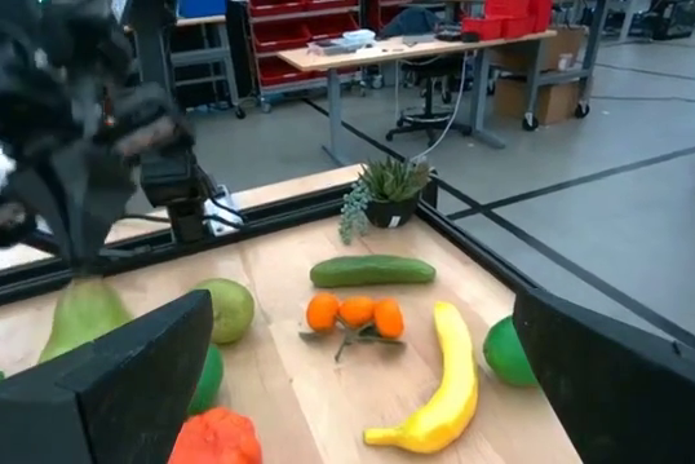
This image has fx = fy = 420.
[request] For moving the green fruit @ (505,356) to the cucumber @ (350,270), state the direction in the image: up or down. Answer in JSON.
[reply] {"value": "up"}
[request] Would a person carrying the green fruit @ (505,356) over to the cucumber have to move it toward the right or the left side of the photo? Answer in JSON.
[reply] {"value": "left"}
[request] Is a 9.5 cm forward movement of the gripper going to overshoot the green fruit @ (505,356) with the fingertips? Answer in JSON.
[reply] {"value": false}
